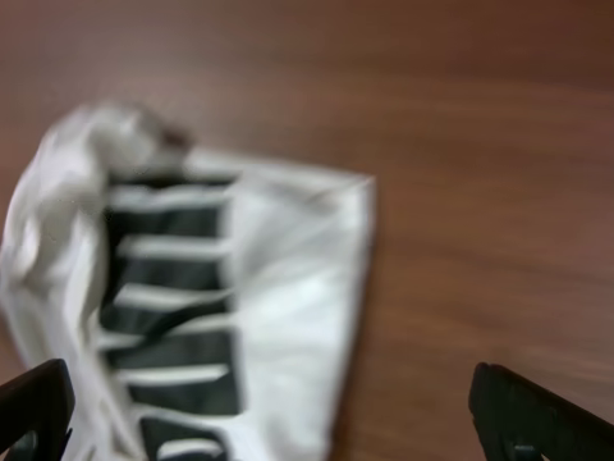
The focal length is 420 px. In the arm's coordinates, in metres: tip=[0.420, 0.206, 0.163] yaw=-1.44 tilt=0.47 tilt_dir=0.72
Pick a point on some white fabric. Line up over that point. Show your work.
White fabric: pixel (297, 223)
Going straight down, the gripper lands at: (355, 276)
Offset right in the picture ≈ -0.036 m
Offset up in the picture ≈ 0.032 m
Picture right, in the arm's axes = (cos(yaw), sin(yaw)) = (cos(-1.44), sin(-1.44)) = (0.130, -0.991)
Picture up, in the arm's axes = (-sin(yaw), cos(yaw)) = (0.991, 0.130)
Move = offset right · picture right + offset up · picture up = -0.036 · (0.130, -0.991) + 0.032 · (0.991, 0.130) = (0.027, 0.040) m
Goal = tip + move = (0.420, 0.206) + (0.027, 0.040) = (0.447, 0.246) m
Length of the move = √(0.027² + 0.040²) = 0.048 m
Already lined up (within 0.02 m)? 0.048 ≥ 0.02, so no
